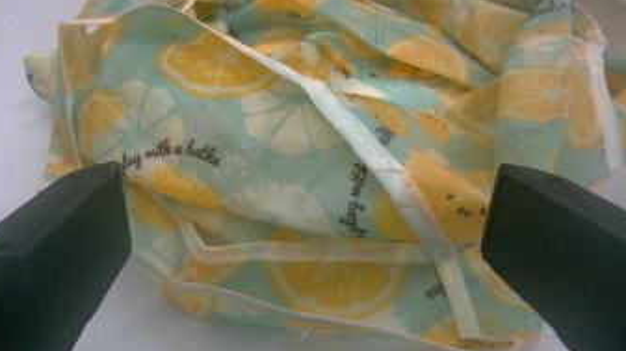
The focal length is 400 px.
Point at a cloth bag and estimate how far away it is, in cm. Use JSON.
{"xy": [309, 103], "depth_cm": 13.5}
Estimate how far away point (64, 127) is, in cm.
16.8
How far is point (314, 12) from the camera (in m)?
0.239
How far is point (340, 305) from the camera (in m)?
0.144
